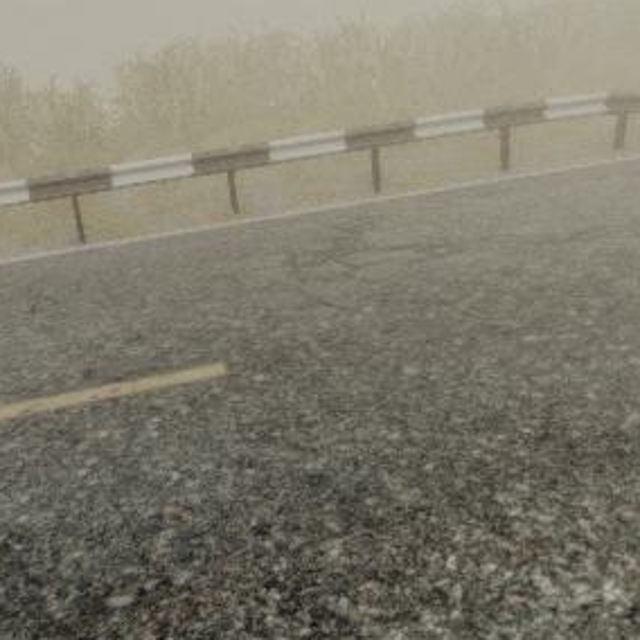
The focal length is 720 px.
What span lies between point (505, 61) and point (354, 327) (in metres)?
12.0

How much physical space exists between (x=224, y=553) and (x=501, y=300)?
3.41 meters

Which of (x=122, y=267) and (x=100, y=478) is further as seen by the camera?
(x=122, y=267)

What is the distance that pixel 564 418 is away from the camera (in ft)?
16.3

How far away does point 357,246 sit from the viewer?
7.80 meters

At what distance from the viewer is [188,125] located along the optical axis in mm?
12848

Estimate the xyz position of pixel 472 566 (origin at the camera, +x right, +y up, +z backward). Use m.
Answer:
(0.76, -1.22, -3.99)

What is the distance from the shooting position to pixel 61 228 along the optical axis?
9.77 meters

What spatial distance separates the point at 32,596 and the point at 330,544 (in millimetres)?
1586

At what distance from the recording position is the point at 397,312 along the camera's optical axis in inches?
250

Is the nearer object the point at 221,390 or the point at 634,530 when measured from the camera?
the point at 634,530

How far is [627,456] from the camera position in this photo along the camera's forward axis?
4629mm

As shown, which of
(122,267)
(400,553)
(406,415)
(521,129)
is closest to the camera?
(400,553)

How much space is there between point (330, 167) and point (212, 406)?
696 centimetres

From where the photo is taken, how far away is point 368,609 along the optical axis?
12.4 ft

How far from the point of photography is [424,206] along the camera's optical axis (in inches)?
351

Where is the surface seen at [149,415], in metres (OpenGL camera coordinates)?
(-1.23, -0.65, -5.21)

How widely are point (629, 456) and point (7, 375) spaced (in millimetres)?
4551

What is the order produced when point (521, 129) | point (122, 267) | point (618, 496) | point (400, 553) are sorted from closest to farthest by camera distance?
point (400, 553), point (618, 496), point (122, 267), point (521, 129)

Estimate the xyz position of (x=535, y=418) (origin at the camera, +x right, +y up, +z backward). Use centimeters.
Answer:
(138, -59, -497)

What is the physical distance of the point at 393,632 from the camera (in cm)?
369

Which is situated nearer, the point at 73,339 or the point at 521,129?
the point at 73,339
